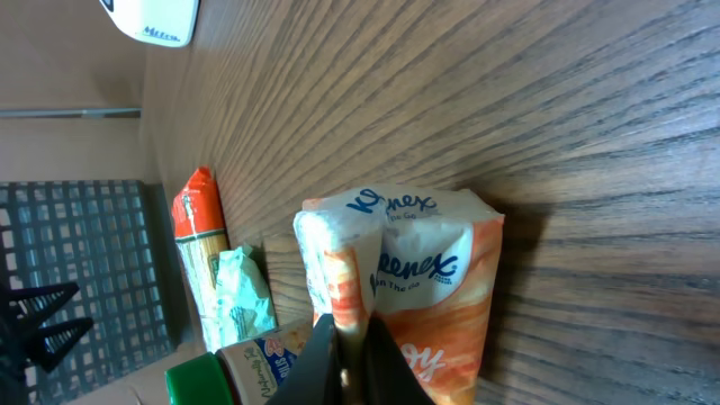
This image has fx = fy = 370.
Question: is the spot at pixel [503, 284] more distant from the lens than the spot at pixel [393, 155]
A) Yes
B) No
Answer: B

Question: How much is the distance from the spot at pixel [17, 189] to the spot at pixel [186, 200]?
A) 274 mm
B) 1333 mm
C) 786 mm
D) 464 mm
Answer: D

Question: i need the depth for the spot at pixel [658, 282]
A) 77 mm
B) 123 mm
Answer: A

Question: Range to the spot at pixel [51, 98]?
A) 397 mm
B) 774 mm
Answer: B

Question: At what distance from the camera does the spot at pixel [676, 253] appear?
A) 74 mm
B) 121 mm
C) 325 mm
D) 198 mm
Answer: A

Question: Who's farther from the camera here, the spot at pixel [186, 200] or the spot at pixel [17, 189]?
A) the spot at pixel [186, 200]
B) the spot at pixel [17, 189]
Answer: B

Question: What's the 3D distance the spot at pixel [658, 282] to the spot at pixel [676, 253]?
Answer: 8 mm

